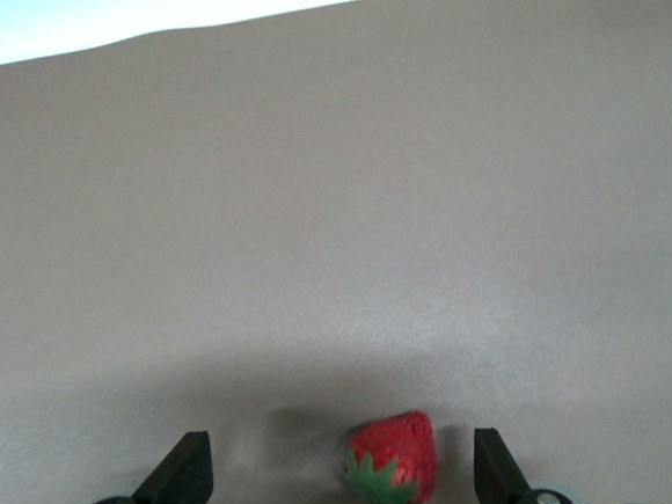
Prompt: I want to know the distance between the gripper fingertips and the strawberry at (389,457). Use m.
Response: 0.023

